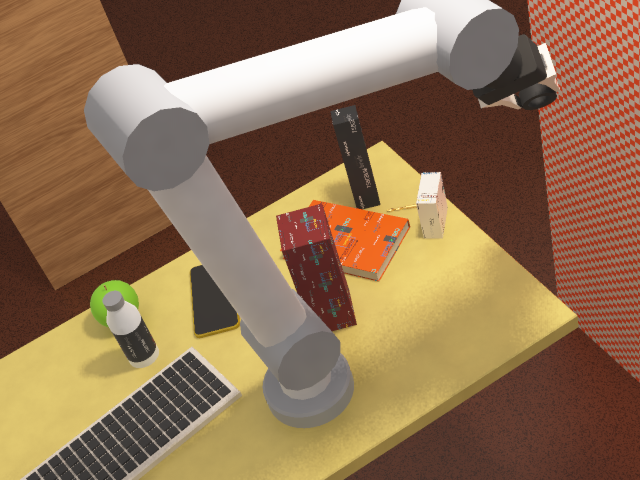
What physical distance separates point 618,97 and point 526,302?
455 millimetres

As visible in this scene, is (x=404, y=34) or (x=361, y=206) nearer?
(x=404, y=34)

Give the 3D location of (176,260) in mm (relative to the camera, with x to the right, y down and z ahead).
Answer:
(-244, 35, 1802)

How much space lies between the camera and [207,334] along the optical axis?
1.662 metres

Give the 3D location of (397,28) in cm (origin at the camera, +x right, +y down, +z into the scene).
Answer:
(8.6, -23.5, 117.8)

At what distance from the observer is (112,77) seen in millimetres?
1137

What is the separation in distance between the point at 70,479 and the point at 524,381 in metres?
1.203

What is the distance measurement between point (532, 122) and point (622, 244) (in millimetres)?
982

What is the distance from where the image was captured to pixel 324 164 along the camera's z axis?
120.55 inches

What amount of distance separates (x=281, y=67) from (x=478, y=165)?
72.17 inches

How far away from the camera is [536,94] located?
143.7 cm

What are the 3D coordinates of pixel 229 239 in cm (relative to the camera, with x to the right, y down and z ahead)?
(-10.7, -0.1, 124.6)

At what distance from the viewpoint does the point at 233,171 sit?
3132 mm

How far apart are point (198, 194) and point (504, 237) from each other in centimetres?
164.3

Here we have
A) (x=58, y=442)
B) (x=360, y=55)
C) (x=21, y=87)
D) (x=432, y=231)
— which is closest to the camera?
(x=360, y=55)

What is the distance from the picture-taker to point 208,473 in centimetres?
148.9

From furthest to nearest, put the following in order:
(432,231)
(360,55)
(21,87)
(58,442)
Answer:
1. (21,87)
2. (432,231)
3. (58,442)
4. (360,55)

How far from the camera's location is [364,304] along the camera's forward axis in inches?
64.55

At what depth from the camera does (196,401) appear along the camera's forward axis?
1.561 metres

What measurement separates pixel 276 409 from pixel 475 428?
3.118 feet

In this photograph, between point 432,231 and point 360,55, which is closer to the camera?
point 360,55

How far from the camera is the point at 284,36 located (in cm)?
355.6

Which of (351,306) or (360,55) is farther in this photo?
(351,306)
